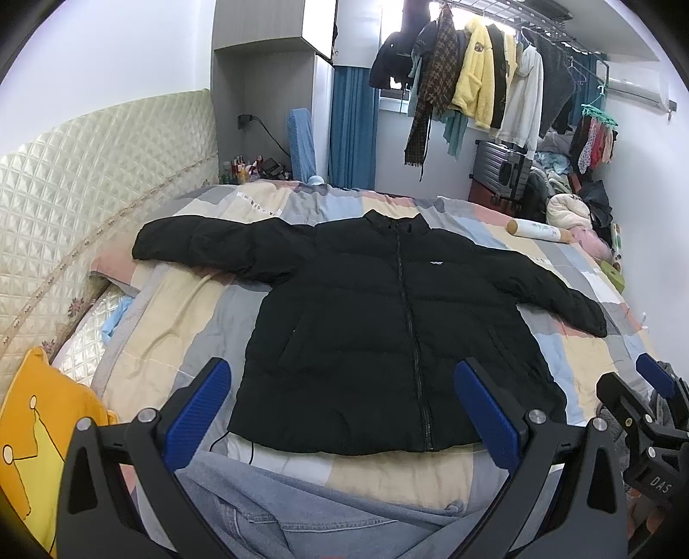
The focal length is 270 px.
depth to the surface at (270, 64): 1.063 metres.
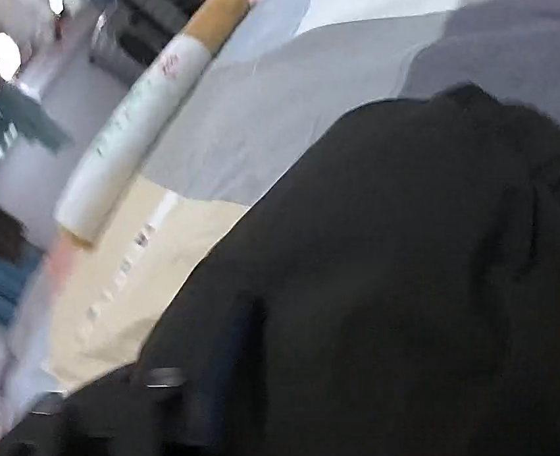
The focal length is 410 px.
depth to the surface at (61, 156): 1.715 metres.
